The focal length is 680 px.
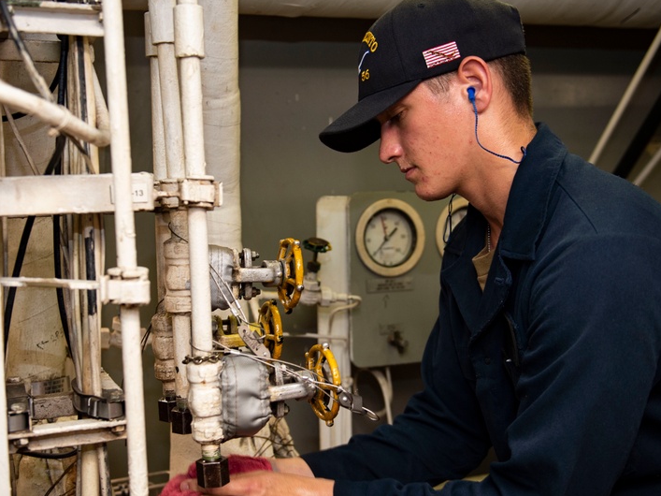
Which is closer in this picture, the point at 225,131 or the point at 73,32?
the point at 73,32

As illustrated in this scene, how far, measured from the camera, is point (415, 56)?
1.06 metres

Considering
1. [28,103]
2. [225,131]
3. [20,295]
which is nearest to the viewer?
[28,103]

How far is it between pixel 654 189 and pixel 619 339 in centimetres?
163

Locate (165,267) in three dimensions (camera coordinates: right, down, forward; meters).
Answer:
(-0.25, 0.03, 1.02)

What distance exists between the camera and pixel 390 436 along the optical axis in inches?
52.6

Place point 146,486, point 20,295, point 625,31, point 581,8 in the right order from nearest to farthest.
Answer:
point 146,486
point 20,295
point 581,8
point 625,31

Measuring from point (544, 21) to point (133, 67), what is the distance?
3.57 feet

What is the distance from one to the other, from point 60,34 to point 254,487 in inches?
27.8

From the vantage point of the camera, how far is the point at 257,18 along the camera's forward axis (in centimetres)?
183

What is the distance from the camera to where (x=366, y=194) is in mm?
1763

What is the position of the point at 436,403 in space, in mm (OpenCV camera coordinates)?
(210, 312, 1375)

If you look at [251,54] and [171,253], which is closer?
[171,253]

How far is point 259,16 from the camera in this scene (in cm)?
183

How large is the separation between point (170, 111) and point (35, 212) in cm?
26

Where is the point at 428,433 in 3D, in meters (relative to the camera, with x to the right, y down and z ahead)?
(0.19, 0.37, 1.35)

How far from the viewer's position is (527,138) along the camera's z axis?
45.5 inches

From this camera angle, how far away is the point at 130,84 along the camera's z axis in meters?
1.71

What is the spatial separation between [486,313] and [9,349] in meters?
0.82

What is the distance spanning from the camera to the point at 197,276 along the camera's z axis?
940mm

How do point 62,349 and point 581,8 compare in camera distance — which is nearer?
point 62,349

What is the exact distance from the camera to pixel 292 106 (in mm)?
1914

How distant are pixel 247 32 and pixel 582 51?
1094 millimetres
